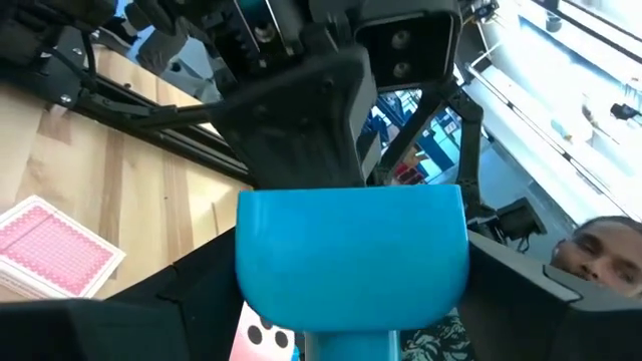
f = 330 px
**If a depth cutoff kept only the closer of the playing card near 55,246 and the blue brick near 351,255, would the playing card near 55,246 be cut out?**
yes

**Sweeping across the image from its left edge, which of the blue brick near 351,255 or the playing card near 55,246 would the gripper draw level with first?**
the playing card

